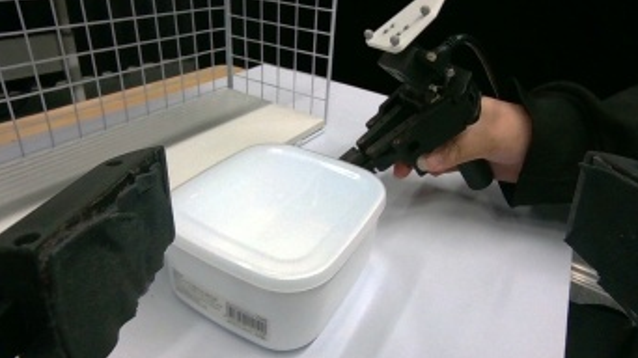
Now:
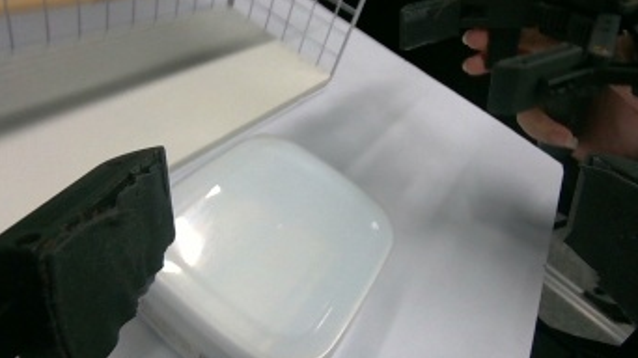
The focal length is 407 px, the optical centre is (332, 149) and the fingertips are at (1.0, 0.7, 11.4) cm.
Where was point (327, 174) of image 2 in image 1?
[319, 159]
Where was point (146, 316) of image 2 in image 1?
[176, 289]
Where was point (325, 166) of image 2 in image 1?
[316, 155]
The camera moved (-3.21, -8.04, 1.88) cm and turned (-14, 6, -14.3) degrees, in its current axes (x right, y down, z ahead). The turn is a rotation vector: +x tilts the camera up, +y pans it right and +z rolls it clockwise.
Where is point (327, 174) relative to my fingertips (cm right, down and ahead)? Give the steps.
Match in image 1: (319, 159)
Lens distortion: small
Without the rotation = (319, 159) rotated by (14, -6, 14.3) degrees = (286, 50)
Parallax in y = 50 − 174 = -124 px
Pixels from centre = 50 − 149 = -99 px
Depth = (focal length × move down − pixels from centre × move ahead) / parallax = (407 × (-8.04) − (-99) × 1.88) / (-124) = (-3272.28 − (-186.12)) / (-124) = -3086.16 / (-124) = 24.9 cm
Right of the camera = (x − centre x) × depth / focal length = (327 − 332) × 24.9 / 407 = -0.3 cm
Down from the camera = (y − centre y) × depth / focal length = (174 − 149) × 24.9 / 407 = 1.5 cm
Offset = (right, down, depth) − fingertips = (-0.3, 1.5, 24.9) − (1.0, 0.7, 11.4) = (-1.3, 0.8, 13.5) cm
Is that point where the fingertips would close? no
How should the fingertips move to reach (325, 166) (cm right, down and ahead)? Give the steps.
Match in image 1: (316, 155)
Lens distortion: small
Without the rotation = (316, 155) rotated by (14, -6, 14.3) degrees = (284, 45)
Parallax in y = 45 − 166 = -121 px
Pixels from centre = 45 − 149 = -104 px
Depth = (focal length × move down − pixels from centre × move ahead) / parallax = (407 × (-8.04) − (-104) × 1.88) / (-121) = (-3272.28 − (-195.52)) / (-121) = -3076.76 / (-121) = 25.4 cm
Right of the camera = (x − centre x) × depth / focal length = (325 − 332) × 25.4 / 407 = -0.4 cm
Down from the camera = (y − centre y) × depth / focal length = (166 − 149) × 25.4 / 407 = 1.1 cm
Offset = (right, down, depth) − fingertips = (-0.4, 1.1, 25.4) − (1.0, 0.7, 11.4) = (-1.4, 0.4, 14.0) cm
Is that point where the fingertips would close? no
